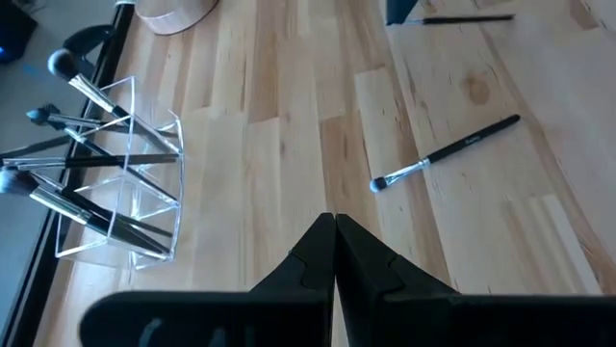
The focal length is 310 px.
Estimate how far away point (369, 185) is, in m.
0.277
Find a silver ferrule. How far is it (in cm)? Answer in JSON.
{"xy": [45, 197], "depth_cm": 25.4}
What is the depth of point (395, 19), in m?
0.269
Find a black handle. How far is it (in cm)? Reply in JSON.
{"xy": [510, 120], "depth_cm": 26.0}
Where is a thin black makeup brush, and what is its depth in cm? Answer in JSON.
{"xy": [379, 183], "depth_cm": 27.0}
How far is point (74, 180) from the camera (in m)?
0.397
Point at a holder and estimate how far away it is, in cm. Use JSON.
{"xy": [140, 184], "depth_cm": 29.4}
